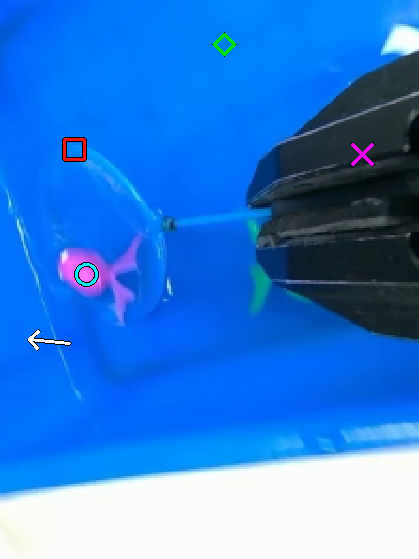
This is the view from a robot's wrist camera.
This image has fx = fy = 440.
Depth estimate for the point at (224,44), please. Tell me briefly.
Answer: Somewhere near 15.9 centimeters.
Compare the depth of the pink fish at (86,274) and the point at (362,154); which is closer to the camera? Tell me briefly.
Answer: Should be the point at (362,154).
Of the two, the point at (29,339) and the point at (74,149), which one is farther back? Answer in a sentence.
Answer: The farther one is the point at (29,339).
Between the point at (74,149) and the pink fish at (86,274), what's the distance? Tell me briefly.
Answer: Roughly 4.7 centimeters in a straight line.
